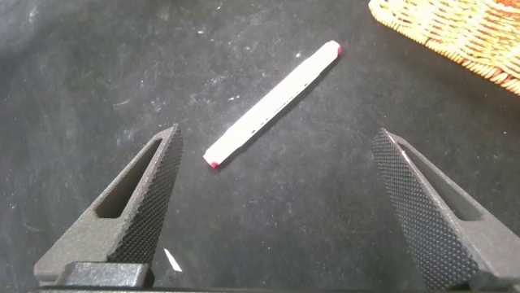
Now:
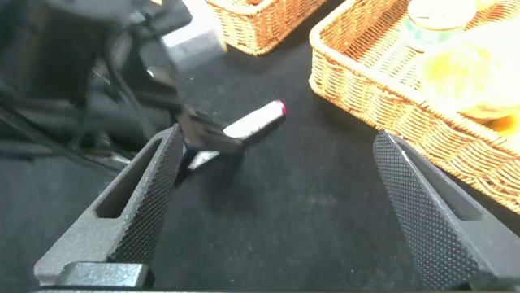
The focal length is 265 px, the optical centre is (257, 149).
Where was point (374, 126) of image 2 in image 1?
[462, 62]
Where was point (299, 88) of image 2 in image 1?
[356, 13]
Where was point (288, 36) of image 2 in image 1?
out of view
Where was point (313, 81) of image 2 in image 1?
[375, 5]
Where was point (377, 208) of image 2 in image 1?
[461, 170]
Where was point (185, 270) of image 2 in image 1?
[214, 232]
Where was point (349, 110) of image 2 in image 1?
[427, 40]
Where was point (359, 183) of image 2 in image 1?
[437, 137]
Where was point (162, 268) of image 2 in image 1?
[188, 227]
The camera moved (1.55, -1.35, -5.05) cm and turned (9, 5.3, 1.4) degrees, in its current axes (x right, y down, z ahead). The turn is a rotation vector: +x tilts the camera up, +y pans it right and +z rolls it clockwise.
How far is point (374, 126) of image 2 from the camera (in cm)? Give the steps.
Same point in image 1: (462, 62)
Lens distortion: small
Corrected for the turn = (462, 62) rotated by (-9, -5.3, -1.4) degrees = (417, 106)
Shift in x = 417 − 374 = 43 px
Pixels from centre = 417 − 257 = 160 px
Depth = (focal length × move right − pixels from centre × move ahead) / shift = (265 × 1.55 − 160 × (-5.05)) / 43 = (410.75 − (-808)) / 43 = 1218.75 / 43 = 28.3 cm
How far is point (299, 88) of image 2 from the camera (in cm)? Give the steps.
Same point in image 1: (356, 13)
Lens distortion: small
Corrected for the turn = (356, 13) rotated by (-9, -5.3, -1.4) degrees = (321, 63)
Shift in y = 63 − 88 = -25 px
Pixels from centre = 63 − 149 = -86 px
Depth = (focal length × move down − pixels from centre × move ahead) / shift = (265 × (-1.35) − (-86) × (-5.05)) / (-25) = (-357.75 − 434.3) / (-25) = -792.05 / (-25) = 31.7 cm
